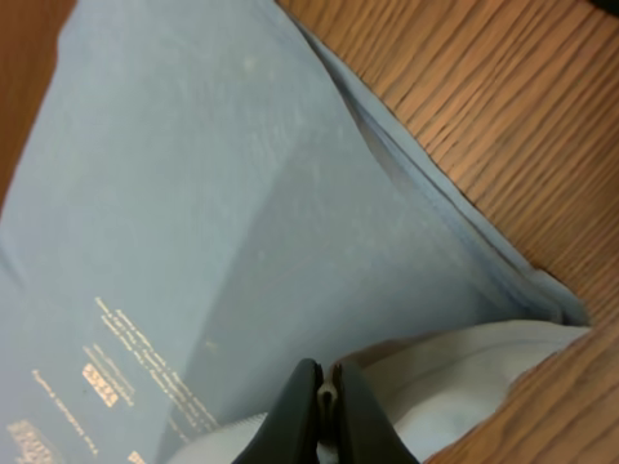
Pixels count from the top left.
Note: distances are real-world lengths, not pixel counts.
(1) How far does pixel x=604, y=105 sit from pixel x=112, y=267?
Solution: 33.1 cm
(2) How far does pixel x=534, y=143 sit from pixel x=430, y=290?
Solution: 8.9 cm
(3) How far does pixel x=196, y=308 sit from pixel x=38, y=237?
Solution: 17.8 cm
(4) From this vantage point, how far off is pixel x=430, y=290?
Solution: The camera is 22.1 cm from pixel x=430, y=290.
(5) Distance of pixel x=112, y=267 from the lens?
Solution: Around 33.0 cm.
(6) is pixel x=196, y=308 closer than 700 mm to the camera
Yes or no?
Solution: Yes
